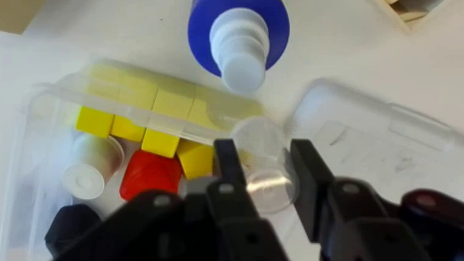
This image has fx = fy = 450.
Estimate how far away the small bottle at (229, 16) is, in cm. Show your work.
Real size: about 4.9 cm
Endpoints: (192, 10), (289, 28)
Size in pixels = sqrt((289 - 192)^2 + (28 - 10)^2) = 99 px
Distance = focal length * real size / size in pixels = 450 * 4.9 / 99 = 22.3 cm
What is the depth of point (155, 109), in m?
0.344
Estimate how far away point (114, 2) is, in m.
0.362
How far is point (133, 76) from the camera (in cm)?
38.0
